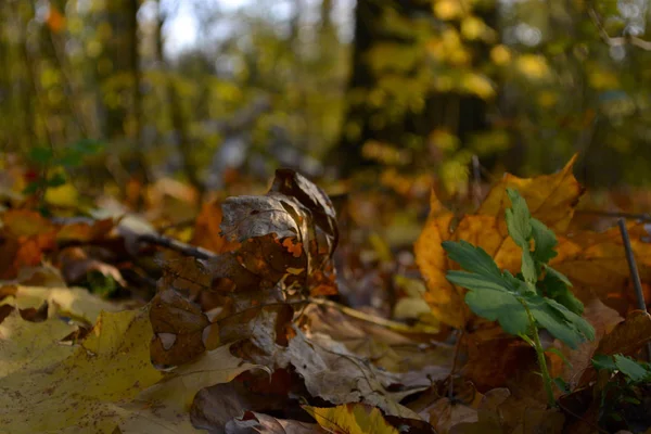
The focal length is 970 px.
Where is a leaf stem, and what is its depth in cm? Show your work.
Location: (540, 356)
Opposite edges: (524, 301), (553, 406)
Size in pixels = √((553 − 524)² + (406 − 301)²) = 109 px
True size ≈ 4.8 cm
Distance from the camera = focal length × true size ÷ size in pixels = 970 × 4.8 ÷ 109 = 42.7 cm
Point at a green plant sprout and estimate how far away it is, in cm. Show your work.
Location: (522, 289)
Opposite edges: (507, 189), (554, 404)
Size in pixels = √((554 − 507)² + (404 − 189)²) = 220 px
True size ≈ 9.5 cm
Distance from the camera = focal length × true size ÷ size in pixels = 970 × 9.5 ÷ 220 = 41.9 cm
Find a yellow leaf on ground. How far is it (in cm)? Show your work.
Location: (488, 233)
Opposite edges: (425, 294), (575, 160)
Size in pixels = √((575 − 425)² + (294 − 160)²) = 201 px
True size ≈ 10.8 cm
Distance from the camera = focal length × true size ÷ size in pixels = 970 × 10.8 ÷ 201 = 52.1 cm
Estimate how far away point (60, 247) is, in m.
0.712
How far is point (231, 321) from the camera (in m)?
0.485
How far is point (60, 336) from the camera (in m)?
0.493
